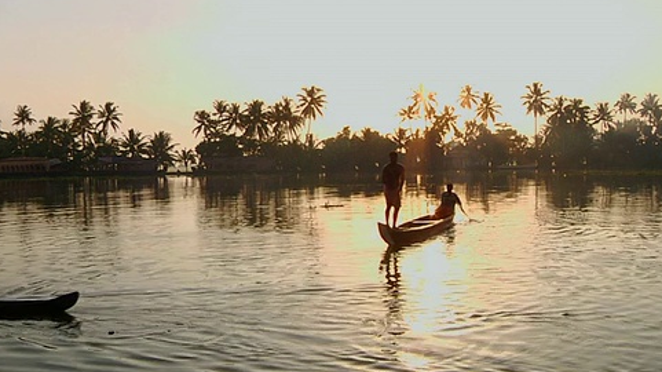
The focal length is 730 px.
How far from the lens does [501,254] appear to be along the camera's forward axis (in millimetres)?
21150

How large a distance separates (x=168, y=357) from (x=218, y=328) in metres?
1.80

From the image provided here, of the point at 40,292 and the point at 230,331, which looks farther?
the point at 40,292

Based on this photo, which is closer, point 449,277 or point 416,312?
point 416,312

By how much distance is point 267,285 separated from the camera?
1661cm

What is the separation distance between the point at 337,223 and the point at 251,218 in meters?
5.84

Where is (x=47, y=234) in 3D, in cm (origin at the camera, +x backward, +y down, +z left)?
(-2989, 197, 1144)

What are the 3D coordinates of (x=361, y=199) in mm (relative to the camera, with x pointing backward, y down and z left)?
(-53195, 956, -2225)

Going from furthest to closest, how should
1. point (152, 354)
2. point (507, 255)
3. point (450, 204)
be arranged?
point (450, 204) > point (507, 255) > point (152, 354)

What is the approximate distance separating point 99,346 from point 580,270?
37.3 feet

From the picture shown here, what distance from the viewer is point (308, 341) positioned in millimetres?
11577

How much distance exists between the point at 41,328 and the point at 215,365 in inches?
170

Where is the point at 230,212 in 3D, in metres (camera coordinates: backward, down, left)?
(-40.99, 1.50, 5.61)

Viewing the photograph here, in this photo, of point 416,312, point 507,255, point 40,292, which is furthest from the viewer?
point 507,255

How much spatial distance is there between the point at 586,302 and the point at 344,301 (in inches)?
186

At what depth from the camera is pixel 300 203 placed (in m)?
49.2

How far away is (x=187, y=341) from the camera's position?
1181cm

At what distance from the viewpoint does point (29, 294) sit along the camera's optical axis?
1667 cm

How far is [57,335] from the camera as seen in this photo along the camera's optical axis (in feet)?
40.9

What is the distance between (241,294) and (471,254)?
8.30 meters

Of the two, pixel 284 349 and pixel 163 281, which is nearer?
pixel 284 349

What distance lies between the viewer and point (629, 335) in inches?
445

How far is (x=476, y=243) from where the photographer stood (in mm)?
24186
